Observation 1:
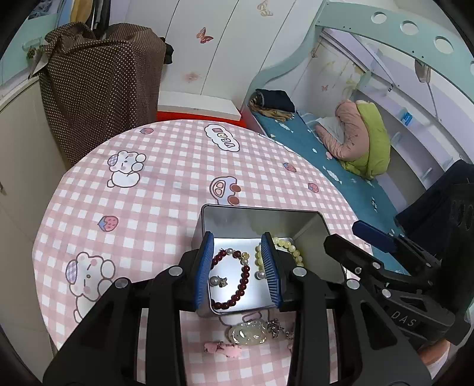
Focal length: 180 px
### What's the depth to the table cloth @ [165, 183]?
Approx. 24.3 centimeters

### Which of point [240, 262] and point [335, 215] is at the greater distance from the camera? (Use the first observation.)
Point [335, 215]

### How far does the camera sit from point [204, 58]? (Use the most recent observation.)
Approx. 108.8 centimeters

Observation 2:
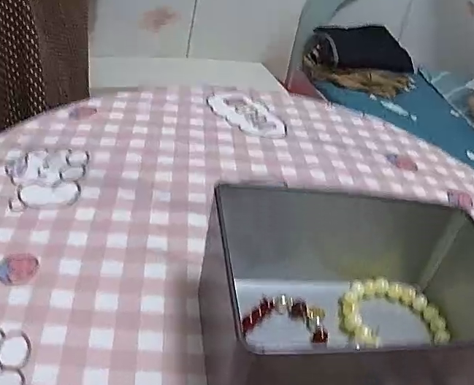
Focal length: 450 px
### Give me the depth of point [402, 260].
Approx. 25.4 centimeters

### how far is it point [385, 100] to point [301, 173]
Approx. 117.0 centimeters

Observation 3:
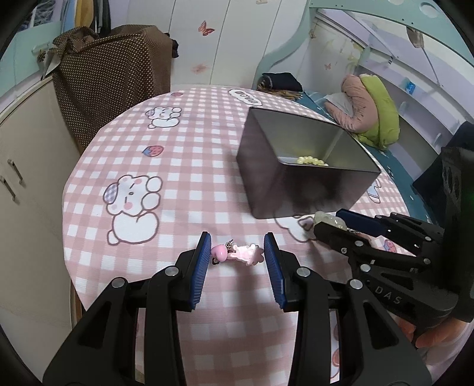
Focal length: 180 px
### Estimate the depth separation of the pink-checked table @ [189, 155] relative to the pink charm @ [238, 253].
Approx. 8.5 centimeters

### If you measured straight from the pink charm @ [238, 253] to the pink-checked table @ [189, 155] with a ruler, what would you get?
Approx. 13.6 centimeters

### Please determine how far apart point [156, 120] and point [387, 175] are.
Approx. 47.8 centimeters

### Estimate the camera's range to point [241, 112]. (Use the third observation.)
Approx. 31.9 centimeters

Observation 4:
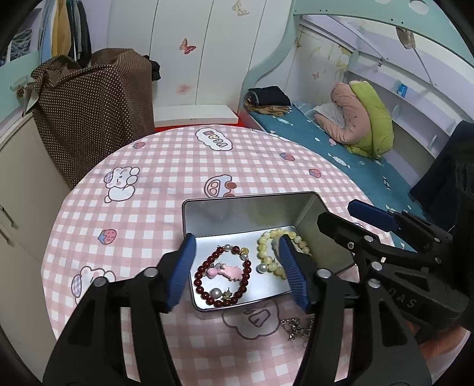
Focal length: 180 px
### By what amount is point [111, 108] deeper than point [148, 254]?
Approx. 32.7 centimeters

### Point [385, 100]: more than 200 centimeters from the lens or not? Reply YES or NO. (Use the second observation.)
NO

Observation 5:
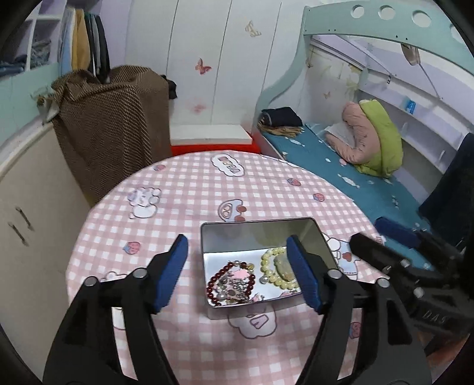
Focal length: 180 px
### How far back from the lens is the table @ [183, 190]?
Approx. 33.1 centimeters

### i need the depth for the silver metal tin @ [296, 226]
Approx. 22.7 centimeters

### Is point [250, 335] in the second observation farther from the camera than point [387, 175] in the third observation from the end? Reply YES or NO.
NO

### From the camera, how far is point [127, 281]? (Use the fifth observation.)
Approx. 6.2 centimeters

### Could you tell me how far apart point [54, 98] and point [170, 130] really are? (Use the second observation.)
Approx. 54.3 centimeters

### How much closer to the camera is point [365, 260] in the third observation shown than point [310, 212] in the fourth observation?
10.7 centimeters

